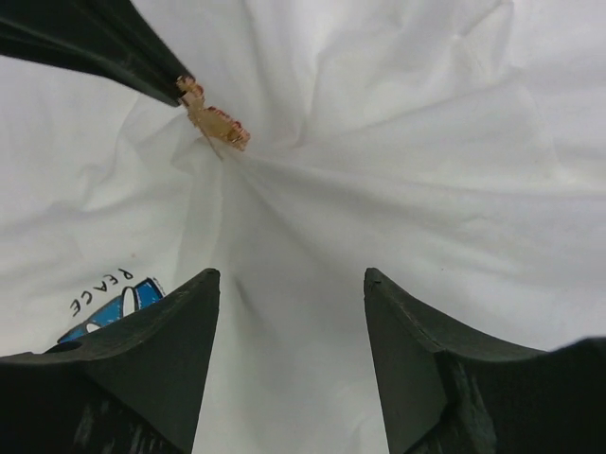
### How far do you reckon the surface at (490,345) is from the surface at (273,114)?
About 0.179 m

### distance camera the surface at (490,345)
About 0.073 m

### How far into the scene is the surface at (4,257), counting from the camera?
About 0.252 m

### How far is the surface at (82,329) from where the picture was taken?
About 0.237 m

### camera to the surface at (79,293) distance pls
About 0.242 m

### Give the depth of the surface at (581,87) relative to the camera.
About 0.202 m

